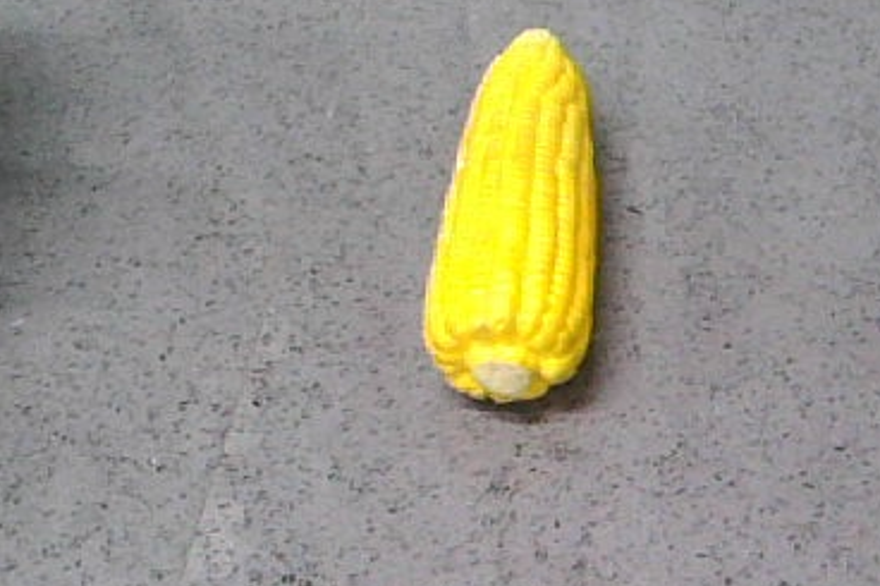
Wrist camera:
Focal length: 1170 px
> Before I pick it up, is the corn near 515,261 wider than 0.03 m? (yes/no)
yes
